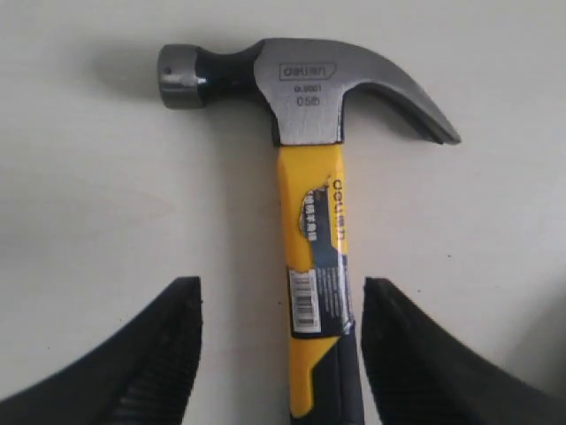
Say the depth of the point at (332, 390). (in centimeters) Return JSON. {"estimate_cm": 15.8}
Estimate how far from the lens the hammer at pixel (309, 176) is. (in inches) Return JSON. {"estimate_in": 6.2}
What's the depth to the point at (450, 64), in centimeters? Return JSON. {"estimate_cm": 18.0}
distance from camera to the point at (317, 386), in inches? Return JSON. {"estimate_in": 6.2}
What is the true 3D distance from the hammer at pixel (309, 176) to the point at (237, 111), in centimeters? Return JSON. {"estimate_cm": 4.2}
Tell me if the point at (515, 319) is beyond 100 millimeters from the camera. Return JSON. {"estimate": true}
